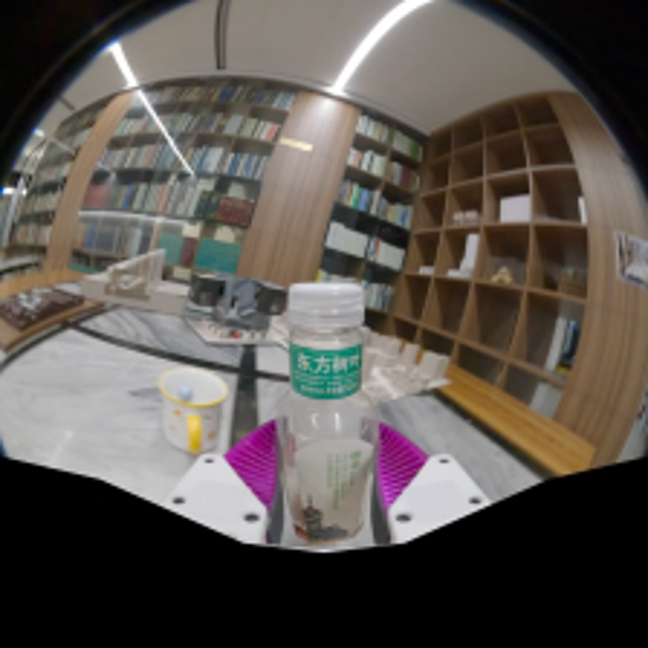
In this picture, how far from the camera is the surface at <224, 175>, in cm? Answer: approx. 202.8cm
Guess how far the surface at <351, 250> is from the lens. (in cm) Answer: approx. 250.4cm
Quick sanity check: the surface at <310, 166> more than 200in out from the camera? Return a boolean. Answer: false
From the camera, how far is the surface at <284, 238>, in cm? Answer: approx. 230.3cm
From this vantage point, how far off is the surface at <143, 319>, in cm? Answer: approx. 72.6cm
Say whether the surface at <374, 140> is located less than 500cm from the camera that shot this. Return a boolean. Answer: true
